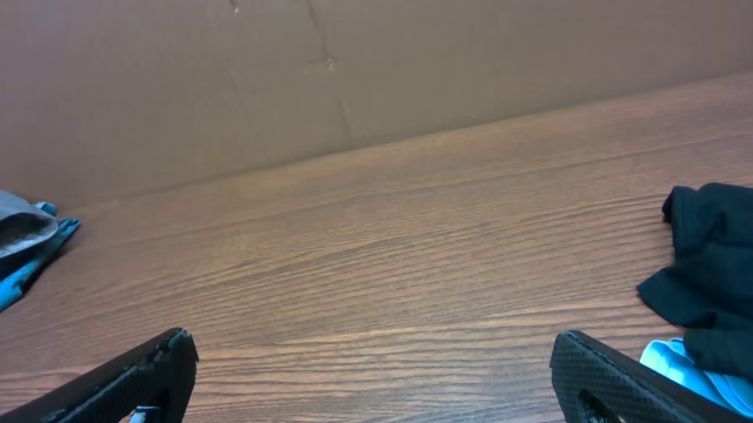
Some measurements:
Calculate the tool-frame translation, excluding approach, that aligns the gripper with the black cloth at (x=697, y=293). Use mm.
219 millimetres to the right, 87 millimetres down
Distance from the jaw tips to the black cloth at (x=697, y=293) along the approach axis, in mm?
~140 millimetres
